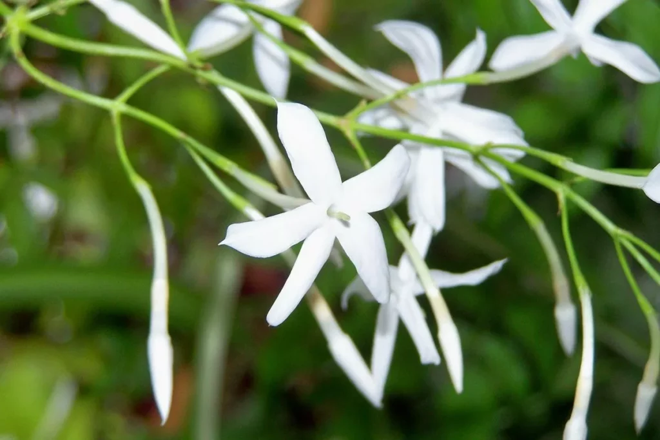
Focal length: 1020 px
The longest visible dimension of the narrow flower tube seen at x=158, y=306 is 0.032 m.
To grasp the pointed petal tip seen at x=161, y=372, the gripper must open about 0.003 m.
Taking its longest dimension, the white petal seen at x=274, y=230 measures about 0.012 m.
